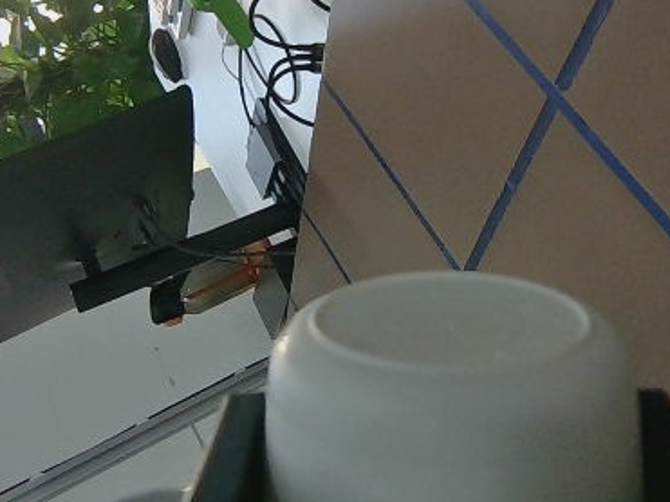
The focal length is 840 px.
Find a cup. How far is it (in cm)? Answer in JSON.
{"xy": [452, 412], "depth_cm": 10.9}
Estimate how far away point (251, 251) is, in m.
1.27
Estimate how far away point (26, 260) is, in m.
1.05
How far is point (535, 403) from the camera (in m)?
0.11
